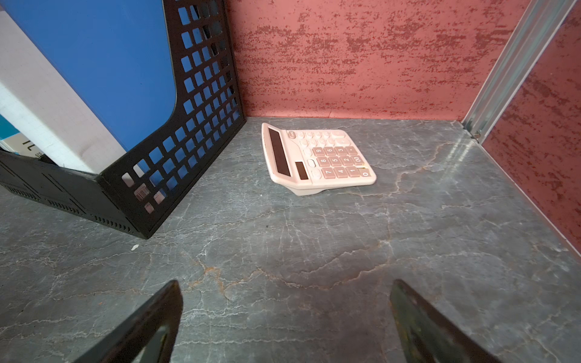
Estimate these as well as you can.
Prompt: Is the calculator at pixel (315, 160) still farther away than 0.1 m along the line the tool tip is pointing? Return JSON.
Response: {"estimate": true}

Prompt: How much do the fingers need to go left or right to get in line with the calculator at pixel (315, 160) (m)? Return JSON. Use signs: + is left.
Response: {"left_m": -0.038}

